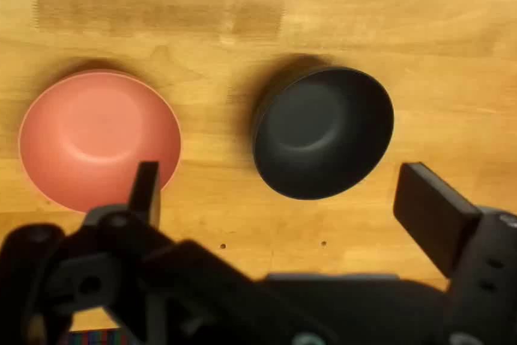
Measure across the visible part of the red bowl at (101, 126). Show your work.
Physical size ≈ 17.2 cm
Edges: (24, 169), (171, 109)
Size in pixels = sqrt((171 - 24)^2 + (169 - 109)^2) = 159 px
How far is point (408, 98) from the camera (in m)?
0.598
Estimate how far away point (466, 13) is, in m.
0.556
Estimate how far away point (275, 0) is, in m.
0.506
